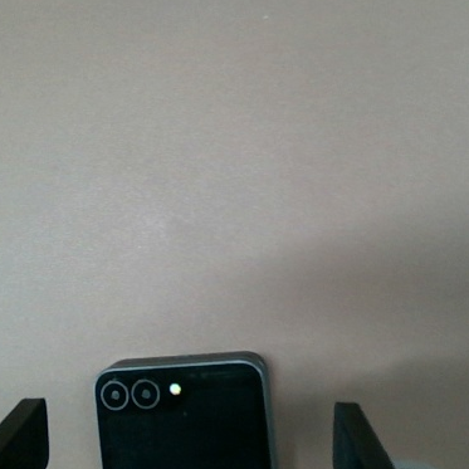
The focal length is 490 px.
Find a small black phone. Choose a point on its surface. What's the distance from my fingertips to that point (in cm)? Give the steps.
Where the fingertips would meet: at (194, 414), depth ≈ 16.4 cm
Small black phone: at (189, 455), depth ≈ 19.9 cm
Forward = object depth - fingertip depth = 19.9 - 16.4 = 3.5 cm
Right of the fingertips ≈ -0.5 cm
Down from the fingertips ≈ 3.0 cm
Total distance = √(forward² + right² + down²) = √(3.5² + (-0.5)² + 3.0²) = 4.6 cm
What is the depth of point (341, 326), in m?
0.202
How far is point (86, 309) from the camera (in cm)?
21.9
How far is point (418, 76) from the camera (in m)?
0.197
